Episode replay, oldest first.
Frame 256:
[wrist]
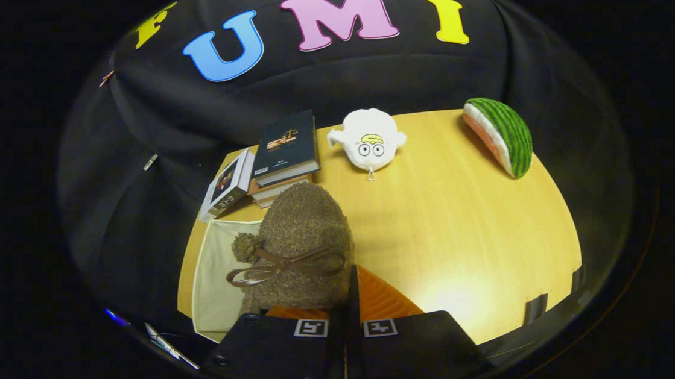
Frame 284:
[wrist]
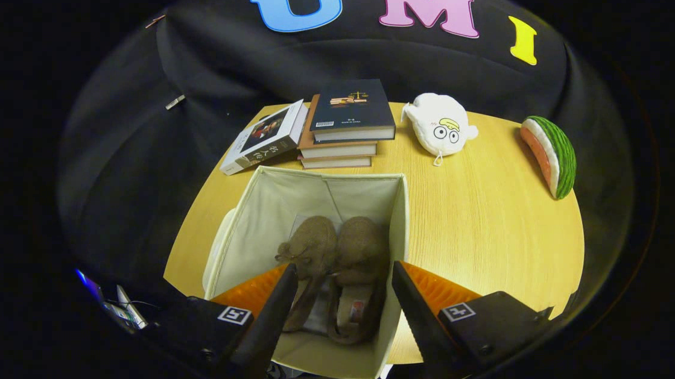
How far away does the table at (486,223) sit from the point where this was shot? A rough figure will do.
311 mm
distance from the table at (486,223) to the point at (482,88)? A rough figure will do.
607 mm
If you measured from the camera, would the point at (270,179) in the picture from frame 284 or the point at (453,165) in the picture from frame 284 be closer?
The point at (270,179) in the picture from frame 284
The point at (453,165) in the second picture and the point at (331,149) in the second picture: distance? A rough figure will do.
291 mm
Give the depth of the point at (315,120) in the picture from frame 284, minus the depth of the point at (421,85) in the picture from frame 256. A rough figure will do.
-235 mm
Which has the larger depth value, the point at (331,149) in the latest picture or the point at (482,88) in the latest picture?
The point at (482,88) in the latest picture
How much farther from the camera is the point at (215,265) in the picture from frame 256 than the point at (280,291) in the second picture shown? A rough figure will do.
171 mm
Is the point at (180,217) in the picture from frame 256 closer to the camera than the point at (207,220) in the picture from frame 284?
No
